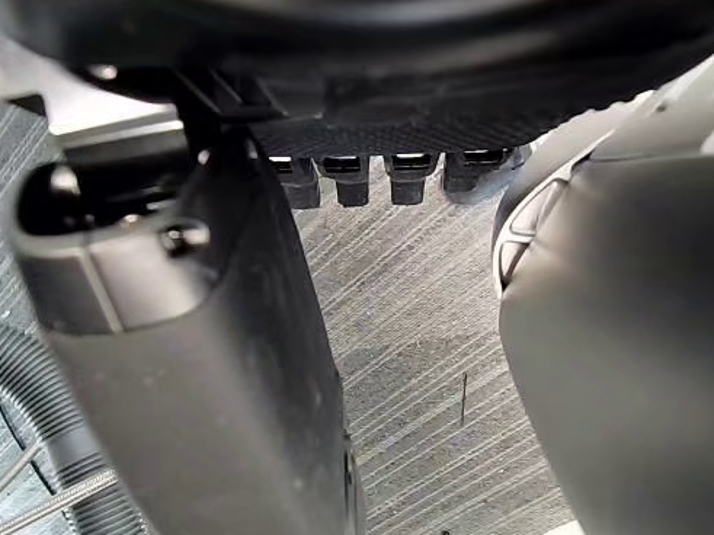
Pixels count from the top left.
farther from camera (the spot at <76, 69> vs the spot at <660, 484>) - The spot at <660, 484>
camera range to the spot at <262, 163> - 67 mm
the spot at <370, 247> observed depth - 628 mm
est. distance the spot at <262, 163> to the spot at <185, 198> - 21 mm
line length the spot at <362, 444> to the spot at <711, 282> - 613 mm
